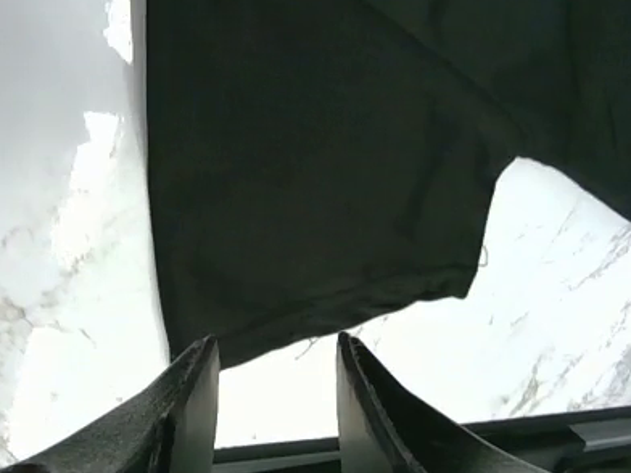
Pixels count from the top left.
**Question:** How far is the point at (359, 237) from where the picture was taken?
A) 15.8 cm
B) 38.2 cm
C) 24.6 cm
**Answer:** C

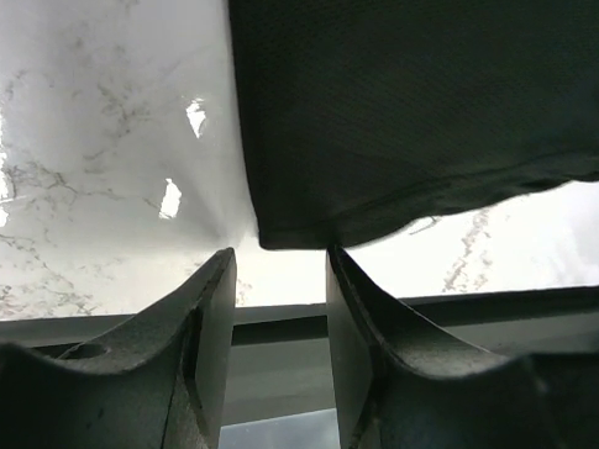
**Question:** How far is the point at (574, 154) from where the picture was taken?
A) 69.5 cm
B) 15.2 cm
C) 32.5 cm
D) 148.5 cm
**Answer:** B

